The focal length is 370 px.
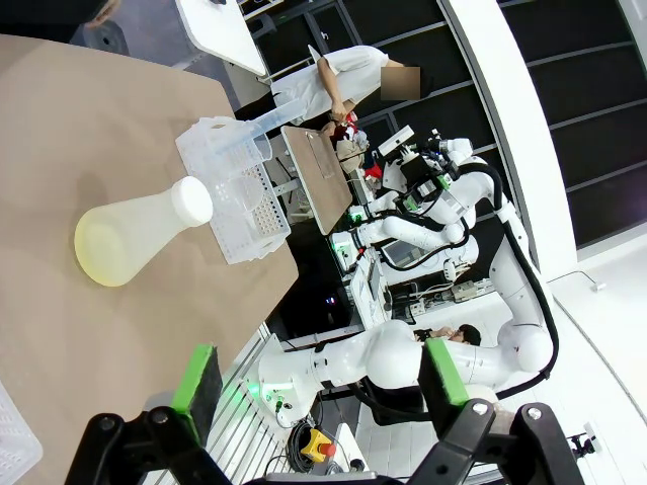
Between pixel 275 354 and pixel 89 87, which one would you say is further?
pixel 275 354

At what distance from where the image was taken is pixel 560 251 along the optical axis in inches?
155.80

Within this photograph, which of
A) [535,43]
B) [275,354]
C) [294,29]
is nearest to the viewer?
[275,354]

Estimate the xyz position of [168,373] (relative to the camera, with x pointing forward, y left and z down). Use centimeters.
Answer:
(45.1, 21.3, 17.9)

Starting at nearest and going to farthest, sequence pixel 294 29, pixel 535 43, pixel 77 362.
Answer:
pixel 77 362
pixel 535 43
pixel 294 29

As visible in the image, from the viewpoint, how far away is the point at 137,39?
2065 millimetres

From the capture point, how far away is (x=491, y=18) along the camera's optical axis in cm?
345.5

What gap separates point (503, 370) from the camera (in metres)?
0.726

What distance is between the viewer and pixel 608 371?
2.165 m

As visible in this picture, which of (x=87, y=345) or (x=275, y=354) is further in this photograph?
(x=275, y=354)

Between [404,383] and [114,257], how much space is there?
2.030ft

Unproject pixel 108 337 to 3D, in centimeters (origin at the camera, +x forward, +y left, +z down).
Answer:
(37.8, 25.8, 11.3)

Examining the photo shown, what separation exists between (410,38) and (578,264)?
3537 millimetres

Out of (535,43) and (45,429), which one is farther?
(535,43)

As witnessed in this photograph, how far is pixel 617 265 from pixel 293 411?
170.13 inches

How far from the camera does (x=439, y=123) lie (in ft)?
13.880

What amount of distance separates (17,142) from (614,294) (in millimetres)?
4351

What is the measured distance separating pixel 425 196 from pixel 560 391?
8.757 ft

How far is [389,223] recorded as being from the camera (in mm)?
1821

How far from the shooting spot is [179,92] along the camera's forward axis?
2.343ft

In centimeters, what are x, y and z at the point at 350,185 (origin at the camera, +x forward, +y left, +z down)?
(365.0, -27.4, -56.9)

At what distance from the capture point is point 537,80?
11.660 feet

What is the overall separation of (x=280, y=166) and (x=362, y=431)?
2709mm
